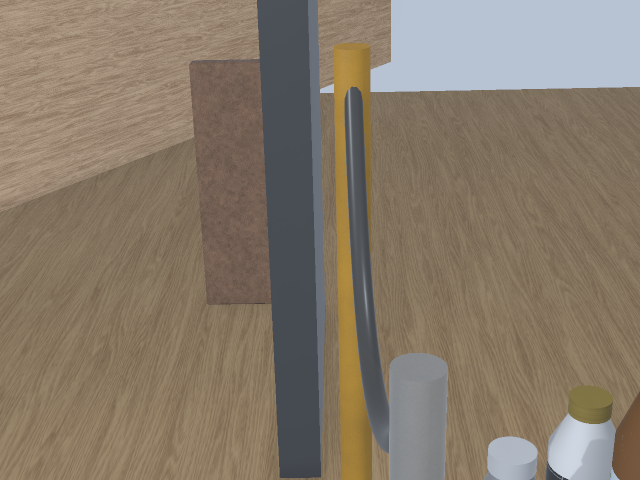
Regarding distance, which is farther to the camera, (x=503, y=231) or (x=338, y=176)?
(x=503, y=231)

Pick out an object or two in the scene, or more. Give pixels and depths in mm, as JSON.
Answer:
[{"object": "bottle", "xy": [583, 438], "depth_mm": 666}]

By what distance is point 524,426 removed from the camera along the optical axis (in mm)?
2090

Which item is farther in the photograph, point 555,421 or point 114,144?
point 114,144

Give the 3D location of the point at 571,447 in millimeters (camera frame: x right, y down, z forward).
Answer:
(177, 146, 670)

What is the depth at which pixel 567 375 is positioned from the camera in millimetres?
2285

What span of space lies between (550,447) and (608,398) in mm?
55

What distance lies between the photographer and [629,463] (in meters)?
0.604

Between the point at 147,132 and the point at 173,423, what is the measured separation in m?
2.088

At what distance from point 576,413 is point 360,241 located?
277 millimetres

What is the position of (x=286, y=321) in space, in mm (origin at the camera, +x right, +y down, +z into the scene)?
(-63, 154, 1799)

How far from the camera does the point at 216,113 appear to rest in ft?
8.112

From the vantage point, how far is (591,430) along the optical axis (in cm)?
66.5

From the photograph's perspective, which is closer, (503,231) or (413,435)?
(413,435)

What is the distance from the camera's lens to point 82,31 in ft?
11.777

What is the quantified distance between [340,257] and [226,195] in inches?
81.01

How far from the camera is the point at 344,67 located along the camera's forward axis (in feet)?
1.569

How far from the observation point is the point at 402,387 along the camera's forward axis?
0.261 m
